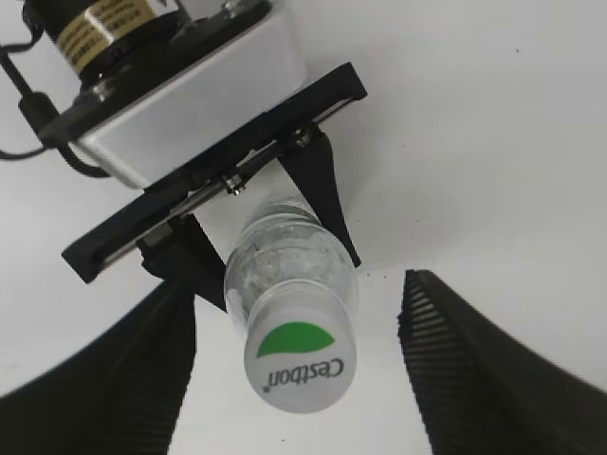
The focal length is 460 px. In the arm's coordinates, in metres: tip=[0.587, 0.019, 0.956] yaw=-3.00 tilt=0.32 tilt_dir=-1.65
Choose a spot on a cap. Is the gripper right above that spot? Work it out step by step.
Cap: pixel (299, 368)
Going straight down, the gripper lands at: (296, 289)
Offset right in the picture ≈ 0.000 m
Offset up in the picture ≈ -0.020 m
Picture right, in the arm's axes = (cos(yaw), sin(yaw)) = (cos(-3.00), sin(-3.00)) = (-0.990, -0.141)
Picture up, in the arm's axes = (-sin(yaw), cos(yaw)) = (0.141, -0.990)
Move = offset right × picture right + offset up × picture up = 0.000 × (-0.990, -0.141) + (-0.020) × (0.141, -0.990) = (-0.003, 0.020) m
Goal = tip + move = (0.587, 0.019) + (-0.003, 0.020) = (0.584, 0.039) m
Distance to move = √((-0.003)² + 0.020²) = 0.02022 m
Lined up (within 0.02 m)? 0.02022 ≥ 0.02, so no
